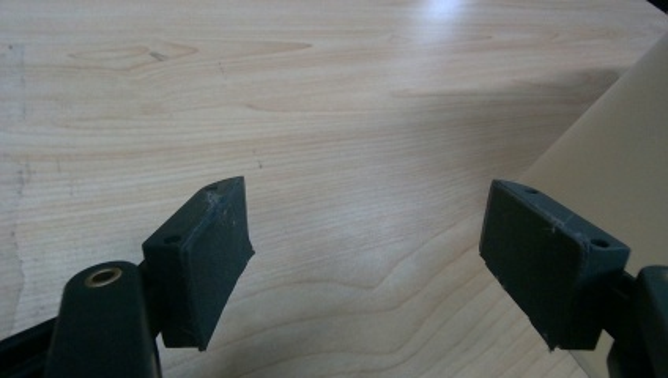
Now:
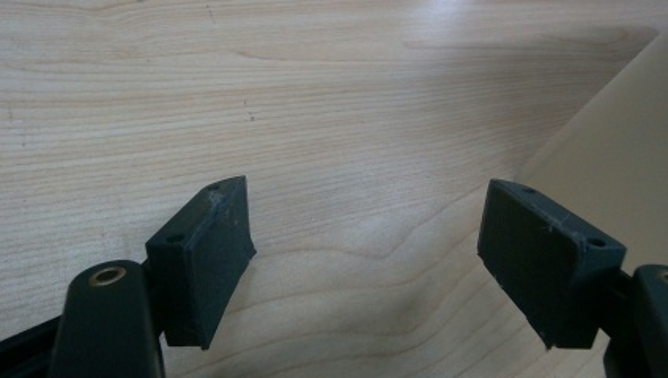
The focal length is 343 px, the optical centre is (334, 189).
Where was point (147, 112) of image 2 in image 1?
[171, 162]
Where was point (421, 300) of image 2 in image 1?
[404, 323]
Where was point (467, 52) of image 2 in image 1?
[446, 99]
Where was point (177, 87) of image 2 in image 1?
[196, 139]
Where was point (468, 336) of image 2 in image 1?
[444, 354]
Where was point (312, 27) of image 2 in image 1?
[311, 80]
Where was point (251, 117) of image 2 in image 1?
[259, 165]
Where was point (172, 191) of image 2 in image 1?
hidden
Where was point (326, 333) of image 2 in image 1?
[326, 353]
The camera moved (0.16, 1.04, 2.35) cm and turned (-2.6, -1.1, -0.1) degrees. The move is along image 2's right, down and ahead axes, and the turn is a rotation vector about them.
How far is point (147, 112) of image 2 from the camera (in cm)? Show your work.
Same point in image 1: (171, 162)
Lens distortion: small
Without the rotation = (171, 162) rotated by (2.6, 1.1, 0.1) degrees = (178, 146)
Parallax in y = 146 - 112 = 34 px
Pixels from centre = 146 - 189 = -43 px
Depth = (focal length × move down - pixels from centre × move ahead) / parallax = (343 × 1.04 - (-43) × 2.35) / 34 = (356.72 - (-101.05)) / 34 = 457.77 / 34 = 13.5 cm
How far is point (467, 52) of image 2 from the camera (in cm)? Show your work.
Same point in image 1: (446, 99)
Lens distortion: small
Without the rotation = (446, 99) rotated by (2.6, 1.1, 0.1) degrees = (455, 82)
Parallax in y = 82 - 52 = 30 px
Pixels from centre = 82 - 189 = -107 px
Depth = (focal length × move down - pixels from centre × move ahead) / parallax = (343 × 1.04 - (-107) × 2.35) / 30 = (356.72 - (-251.45)) / 30 = 608.17 / 30 = 20.3 cm
